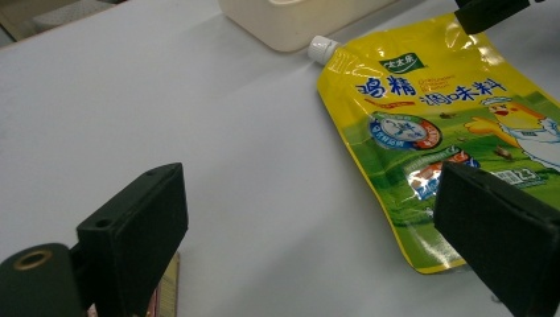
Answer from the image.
Of the surface at (31, 157) and the surface at (539, 134), the camera is farther from the surface at (31, 157).
Between the surface at (254, 87) and the surface at (371, 171), the one lying at greater depth is the surface at (254, 87).
The distance of the surface at (539, 134) from the surface at (371, 171) is about 3.8in.
The range from the camera to the surface at (197, 153) is 7.9in.
Looking through the camera, the surface at (370, 263) is about 5.7in away.
The surface at (308, 267) lies at roughly 5.8in from the camera.
A straight line from the surface at (31, 157) to the surface at (370, 263) would be 9.8in long.
